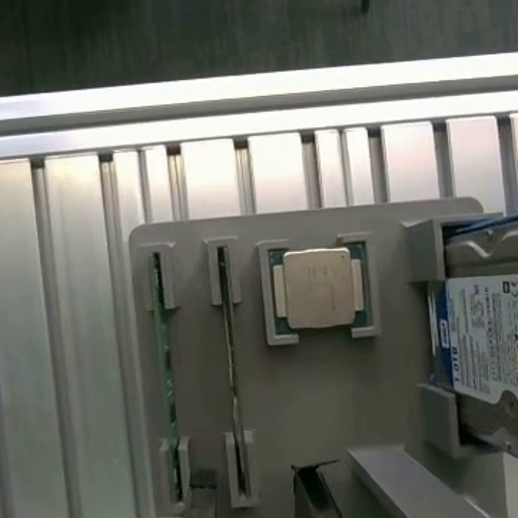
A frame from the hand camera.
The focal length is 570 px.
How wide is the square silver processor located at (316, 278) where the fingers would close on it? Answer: Just about 4.0 centimetres.
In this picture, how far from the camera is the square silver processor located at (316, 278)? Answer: Approximately 31.2 centimetres.
